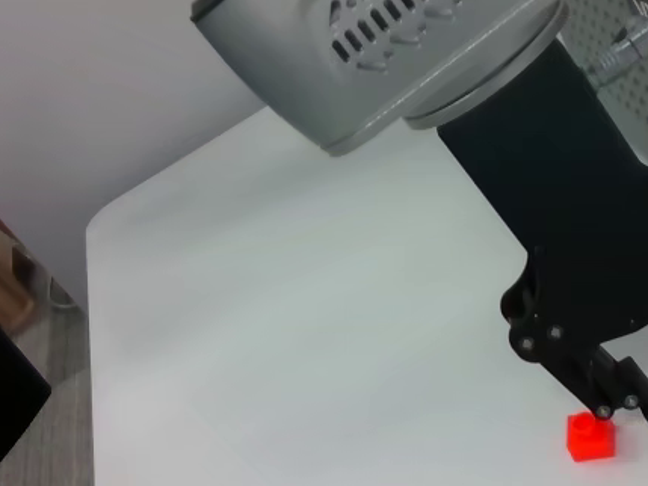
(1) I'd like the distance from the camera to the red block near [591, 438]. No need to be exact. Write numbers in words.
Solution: Three hundred twenty-eight millimetres
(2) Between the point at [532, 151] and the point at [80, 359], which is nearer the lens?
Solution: The point at [532, 151]
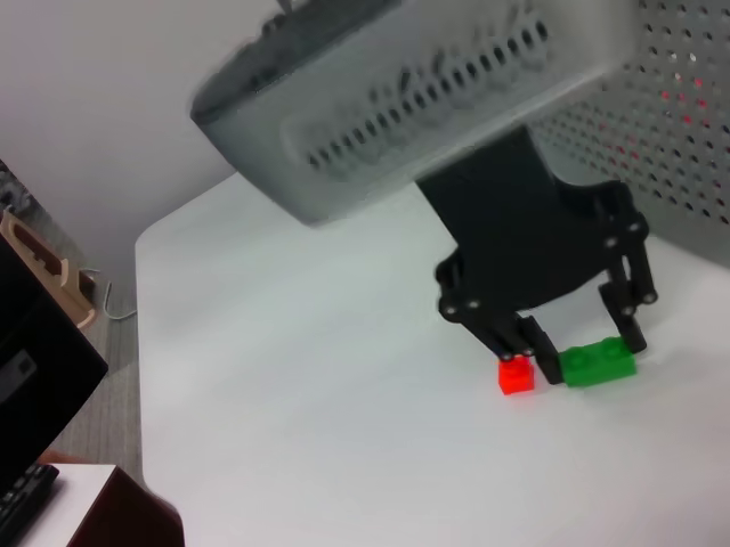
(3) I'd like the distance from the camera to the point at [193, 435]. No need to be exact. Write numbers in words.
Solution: Four hundred thirty-seven millimetres
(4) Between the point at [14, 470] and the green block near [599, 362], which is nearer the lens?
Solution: The green block near [599, 362]
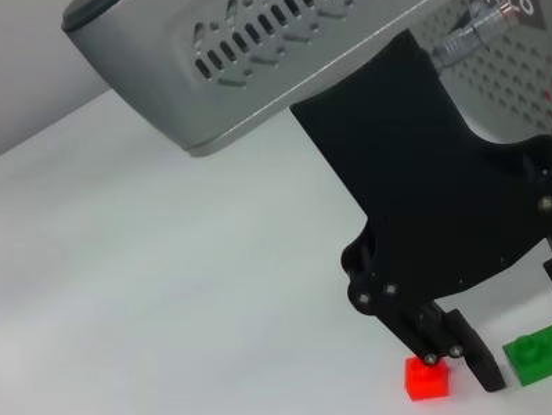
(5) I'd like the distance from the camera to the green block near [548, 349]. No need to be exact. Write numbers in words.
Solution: Three hundred twenty-five millimetres
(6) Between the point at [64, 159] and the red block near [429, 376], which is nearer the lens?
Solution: The red block near [429, 376]
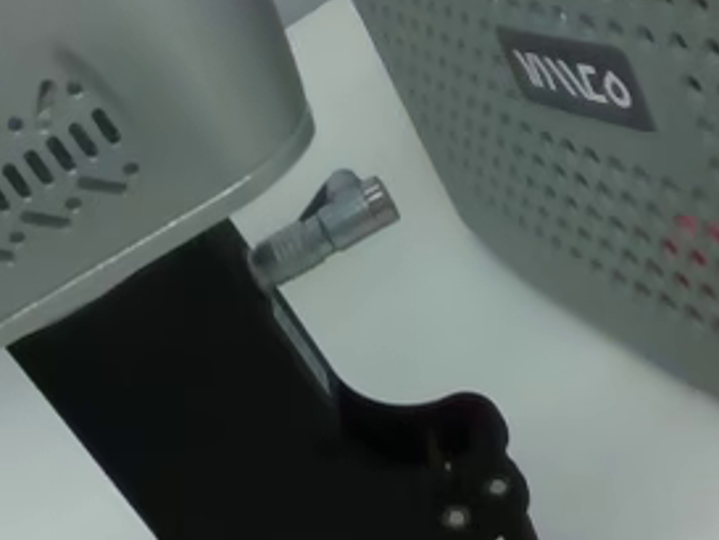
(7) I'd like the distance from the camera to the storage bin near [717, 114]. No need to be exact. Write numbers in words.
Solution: Three hundred thirty-five millimetres
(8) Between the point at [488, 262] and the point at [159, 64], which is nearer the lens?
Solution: The point at [159, 64]
